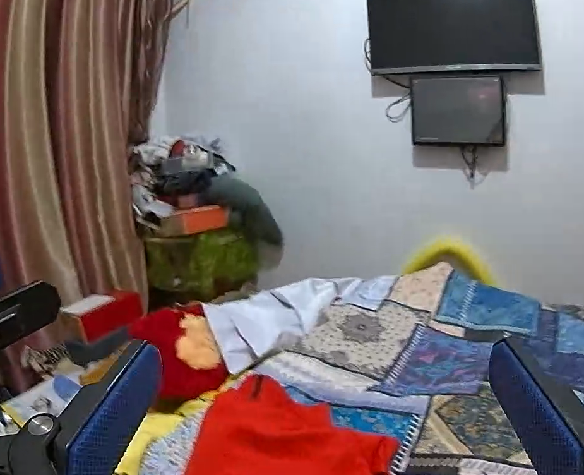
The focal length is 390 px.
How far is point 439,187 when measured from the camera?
1.62 m

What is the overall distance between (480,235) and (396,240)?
402 millimetres

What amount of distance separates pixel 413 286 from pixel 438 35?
111.7 cm

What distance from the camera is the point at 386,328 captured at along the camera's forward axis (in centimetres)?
86.7

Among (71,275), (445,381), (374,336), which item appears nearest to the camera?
(445,381)

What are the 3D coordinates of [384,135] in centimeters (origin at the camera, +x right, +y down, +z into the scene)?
(42.2, -46.7, 169.6)

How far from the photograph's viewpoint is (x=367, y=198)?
180.8 centimetres

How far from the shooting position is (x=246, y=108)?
80.10 inches

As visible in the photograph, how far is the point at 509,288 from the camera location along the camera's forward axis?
1546 millimetres

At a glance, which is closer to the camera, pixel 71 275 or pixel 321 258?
pixel 71 275

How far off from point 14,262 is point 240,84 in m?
1.49

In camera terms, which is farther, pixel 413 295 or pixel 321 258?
pixel 321 258

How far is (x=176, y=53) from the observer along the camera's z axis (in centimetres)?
221.6

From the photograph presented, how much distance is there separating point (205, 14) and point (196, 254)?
146.3 cm

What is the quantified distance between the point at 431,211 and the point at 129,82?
5.894 feet

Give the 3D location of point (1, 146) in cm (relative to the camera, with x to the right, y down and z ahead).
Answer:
(-132.2, -39.1, 135.0)

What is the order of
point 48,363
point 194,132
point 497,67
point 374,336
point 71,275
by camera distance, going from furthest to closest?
1. point 194,132
2. point 71,275
3. point 497,67
4. point 48,363
5. point 374,336

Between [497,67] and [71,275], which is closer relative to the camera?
[497,67]

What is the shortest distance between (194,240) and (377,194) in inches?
34.61

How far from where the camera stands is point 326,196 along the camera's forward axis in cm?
191.4

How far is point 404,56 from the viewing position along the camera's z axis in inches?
59.16

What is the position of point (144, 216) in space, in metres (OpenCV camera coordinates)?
(-0.745, -0.099, 1.861)

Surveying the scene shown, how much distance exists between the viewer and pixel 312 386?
2.321 ft
